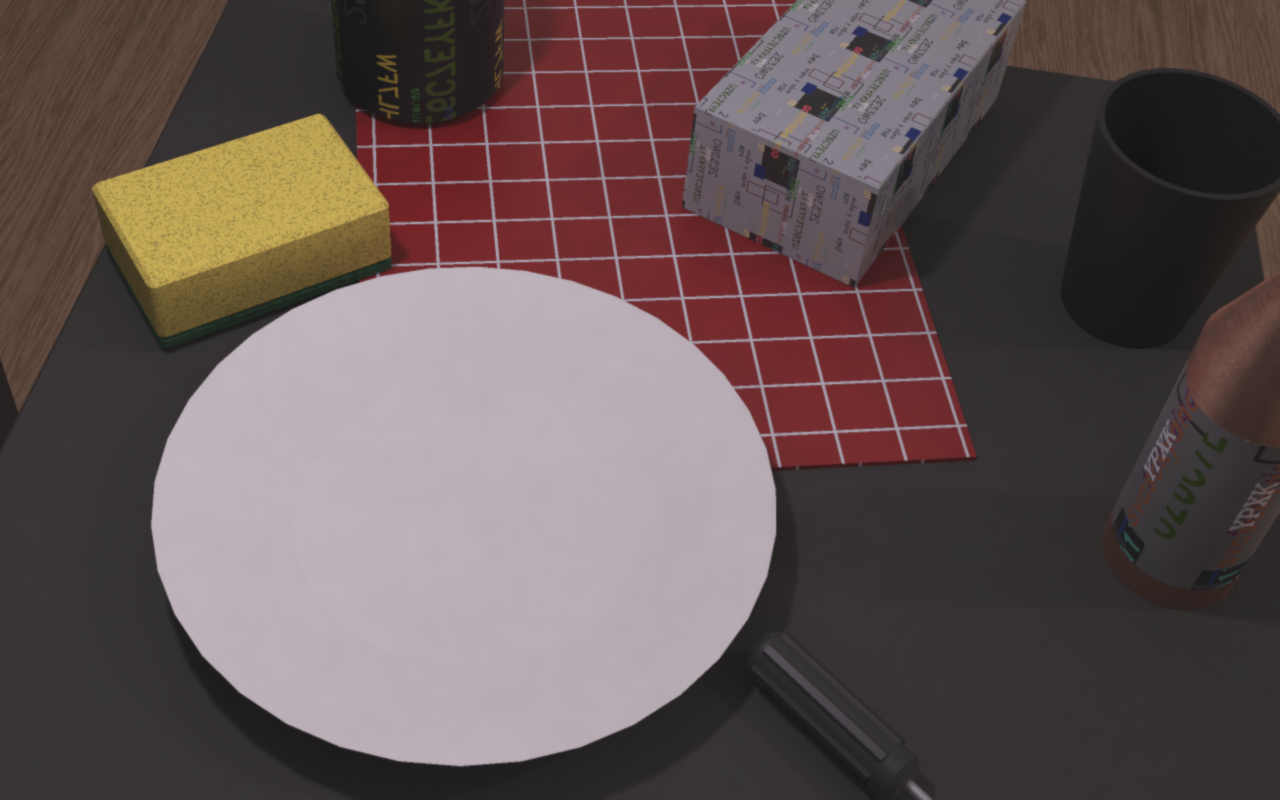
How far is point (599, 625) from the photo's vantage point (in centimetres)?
63.1

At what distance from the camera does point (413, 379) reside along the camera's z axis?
0.704 meters

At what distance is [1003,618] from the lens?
0.656 m

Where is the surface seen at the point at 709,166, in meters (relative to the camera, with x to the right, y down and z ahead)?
(0.033, -0.110, 0.767)

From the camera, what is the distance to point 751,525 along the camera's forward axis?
648 mm

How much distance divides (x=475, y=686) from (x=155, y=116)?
1285 millimetres

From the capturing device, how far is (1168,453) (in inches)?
24.38

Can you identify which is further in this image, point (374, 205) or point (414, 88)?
point (414, 88)

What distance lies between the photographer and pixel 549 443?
0.689 m

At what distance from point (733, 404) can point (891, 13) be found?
243 millimetres

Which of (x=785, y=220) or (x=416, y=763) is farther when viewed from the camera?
(x=785, y=220)

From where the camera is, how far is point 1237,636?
659mm

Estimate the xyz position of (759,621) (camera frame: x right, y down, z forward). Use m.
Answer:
(0.047, 0.088, 0.647)

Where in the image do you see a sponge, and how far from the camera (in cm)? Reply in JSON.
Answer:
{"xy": [243, 228], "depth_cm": 70.6}

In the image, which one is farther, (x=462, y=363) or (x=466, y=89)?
(x=466, y=89)

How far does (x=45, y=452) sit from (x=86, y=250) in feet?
3.243

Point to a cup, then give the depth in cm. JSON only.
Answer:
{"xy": [1155, 224], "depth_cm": 69.2}

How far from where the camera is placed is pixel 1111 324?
0.751 m

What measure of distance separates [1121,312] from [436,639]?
34.7 cm
